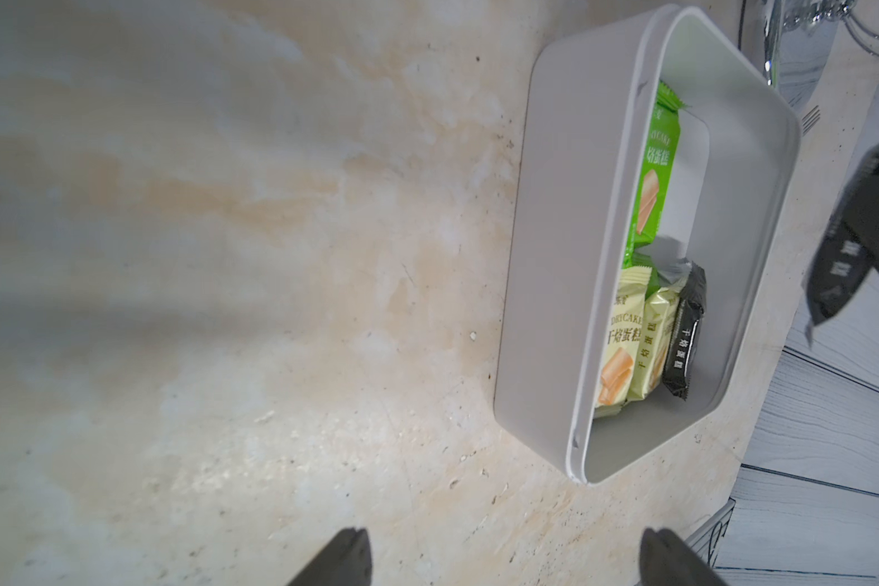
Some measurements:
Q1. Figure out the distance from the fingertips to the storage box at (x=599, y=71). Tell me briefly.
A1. Looks like 0.145 m.

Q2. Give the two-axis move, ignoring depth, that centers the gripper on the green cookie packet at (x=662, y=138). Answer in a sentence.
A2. The move is 0.089 m to the right and 0.079 m up.

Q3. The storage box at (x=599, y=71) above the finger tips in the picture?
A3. Yes.

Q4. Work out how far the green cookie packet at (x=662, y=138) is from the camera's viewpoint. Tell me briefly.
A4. Close to 0.194 m.

